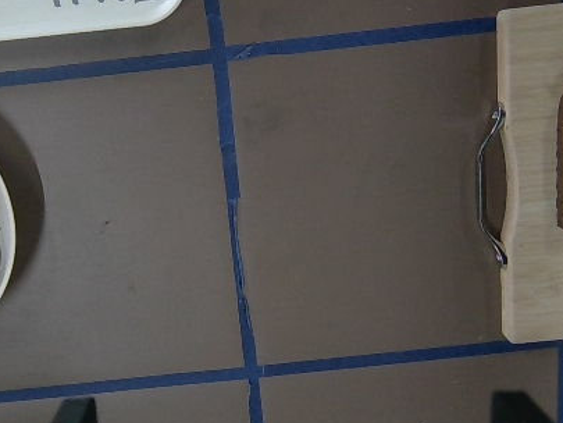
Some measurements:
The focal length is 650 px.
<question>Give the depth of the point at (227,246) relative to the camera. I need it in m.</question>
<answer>Approximately 0.473 metres</answer>
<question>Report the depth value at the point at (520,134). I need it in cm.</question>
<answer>Approximately 44.8 centimetres</answer>
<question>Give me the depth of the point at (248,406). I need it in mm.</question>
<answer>Approximately 510 millimetres</answer>
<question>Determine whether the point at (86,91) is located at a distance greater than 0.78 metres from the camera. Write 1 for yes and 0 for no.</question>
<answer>0</answer>
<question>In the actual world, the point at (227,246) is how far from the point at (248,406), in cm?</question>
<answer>Approximately 13.1 centimetres</answer>
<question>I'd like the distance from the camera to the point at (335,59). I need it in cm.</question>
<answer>Approximately 44.1 centimetres</answer>
